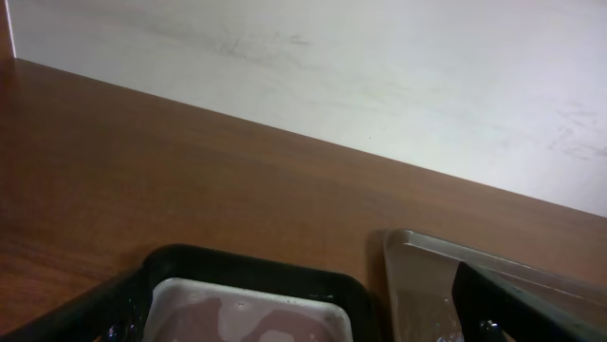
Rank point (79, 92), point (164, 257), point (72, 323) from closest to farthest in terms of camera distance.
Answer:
point (72, 323) < point (164, 257) < point (79, 92)

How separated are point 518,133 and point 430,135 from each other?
17.2cm

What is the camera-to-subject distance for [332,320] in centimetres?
27.6

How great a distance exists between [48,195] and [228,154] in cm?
22.6

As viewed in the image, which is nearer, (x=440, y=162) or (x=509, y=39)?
(x=509, y=39)

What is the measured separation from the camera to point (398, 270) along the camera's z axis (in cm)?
36.2

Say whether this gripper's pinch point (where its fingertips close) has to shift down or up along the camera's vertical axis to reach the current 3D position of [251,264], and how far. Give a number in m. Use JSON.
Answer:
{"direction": "down", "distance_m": 0.054}

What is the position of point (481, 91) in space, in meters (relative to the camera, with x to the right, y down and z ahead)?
(0.326, -0.147, 0.563)

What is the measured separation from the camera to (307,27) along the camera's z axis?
52.0 centimetres

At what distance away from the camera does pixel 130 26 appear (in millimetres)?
528

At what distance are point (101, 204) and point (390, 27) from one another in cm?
49.3

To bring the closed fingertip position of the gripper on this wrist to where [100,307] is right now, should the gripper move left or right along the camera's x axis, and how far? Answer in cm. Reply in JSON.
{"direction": "left", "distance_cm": 4.8}

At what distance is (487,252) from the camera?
1.469 feet

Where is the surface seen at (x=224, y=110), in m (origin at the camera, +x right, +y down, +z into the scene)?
(-0.155, -0.118, 0.599)

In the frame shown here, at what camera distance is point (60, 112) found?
0.45m

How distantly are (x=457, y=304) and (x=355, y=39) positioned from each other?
511mm

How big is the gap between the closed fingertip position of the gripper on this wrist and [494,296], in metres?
0.05

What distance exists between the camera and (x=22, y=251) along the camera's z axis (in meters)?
0.26

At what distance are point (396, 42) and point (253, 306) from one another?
1.551ft

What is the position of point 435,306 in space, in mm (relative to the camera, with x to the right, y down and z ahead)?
(141, 145, 329)

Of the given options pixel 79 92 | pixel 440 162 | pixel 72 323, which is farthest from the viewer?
pixel 440 162

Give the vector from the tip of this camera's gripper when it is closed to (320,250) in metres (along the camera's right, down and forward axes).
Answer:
(0.019, 0.057, 0.261)

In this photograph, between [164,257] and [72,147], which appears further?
[72,147]

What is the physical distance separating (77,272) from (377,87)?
51.0 centimetres

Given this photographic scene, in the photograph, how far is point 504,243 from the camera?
1.580ft

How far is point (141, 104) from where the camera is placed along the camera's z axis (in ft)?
1.78

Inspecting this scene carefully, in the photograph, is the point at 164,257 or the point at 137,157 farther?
the point at 137,157
